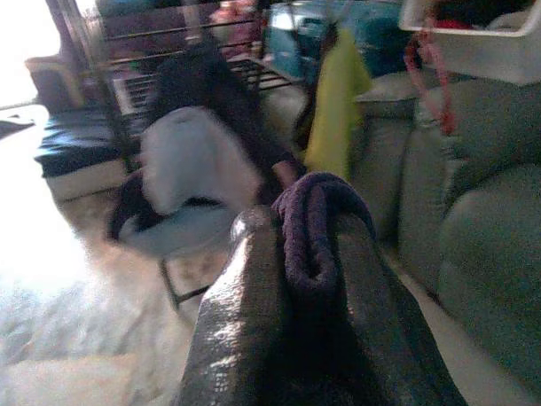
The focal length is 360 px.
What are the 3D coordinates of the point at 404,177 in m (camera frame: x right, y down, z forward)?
(0.358, -0.068, 0.958)

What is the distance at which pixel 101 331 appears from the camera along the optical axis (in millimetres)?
973

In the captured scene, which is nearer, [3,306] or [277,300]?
[277,300]

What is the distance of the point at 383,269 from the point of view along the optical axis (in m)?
0.066

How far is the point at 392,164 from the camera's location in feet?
3.202

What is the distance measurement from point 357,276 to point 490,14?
3.524ft

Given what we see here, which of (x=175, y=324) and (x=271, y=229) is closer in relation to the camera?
(x=271, y=229)

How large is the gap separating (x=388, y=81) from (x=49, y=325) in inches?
44.47

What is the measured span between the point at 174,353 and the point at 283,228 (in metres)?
0.949

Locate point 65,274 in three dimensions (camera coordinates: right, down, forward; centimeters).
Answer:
(-65.6, 22.8, 115.3)

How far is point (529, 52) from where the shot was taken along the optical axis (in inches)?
31.44

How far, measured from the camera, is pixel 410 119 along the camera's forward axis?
2.913ft

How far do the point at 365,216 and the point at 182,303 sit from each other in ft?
3.388

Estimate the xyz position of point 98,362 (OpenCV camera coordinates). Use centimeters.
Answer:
(-43.0, 39.7, 89.9)

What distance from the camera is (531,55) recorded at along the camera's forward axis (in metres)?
0.800

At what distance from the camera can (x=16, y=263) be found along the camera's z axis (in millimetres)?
1200

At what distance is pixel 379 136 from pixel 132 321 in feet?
2.785

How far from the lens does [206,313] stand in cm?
6.1

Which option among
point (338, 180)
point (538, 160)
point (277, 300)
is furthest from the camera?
point (538, 160)

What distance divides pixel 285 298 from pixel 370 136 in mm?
1023

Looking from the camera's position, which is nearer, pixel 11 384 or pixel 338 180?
pixel 338 180

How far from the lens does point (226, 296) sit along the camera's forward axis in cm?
6.0

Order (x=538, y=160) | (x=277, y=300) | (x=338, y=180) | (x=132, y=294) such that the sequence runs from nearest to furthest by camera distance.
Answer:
(x=277, y=300) < (x=338, y=180) < (x=538, y=160) < (x=132, y=294)
